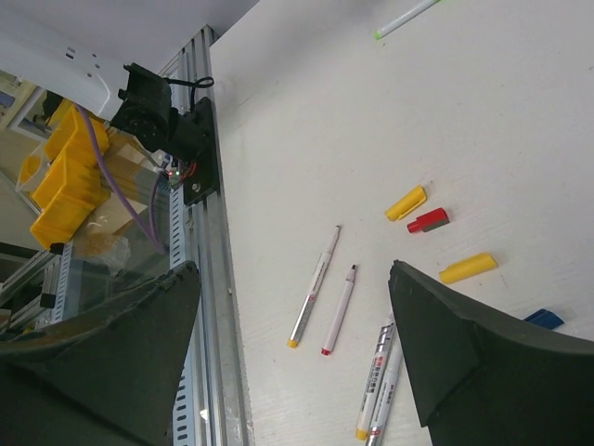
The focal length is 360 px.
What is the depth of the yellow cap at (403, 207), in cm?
32.8
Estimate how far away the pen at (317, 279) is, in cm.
36.0
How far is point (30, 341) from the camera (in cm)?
6.8
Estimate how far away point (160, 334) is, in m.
0.106
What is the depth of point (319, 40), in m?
0.493
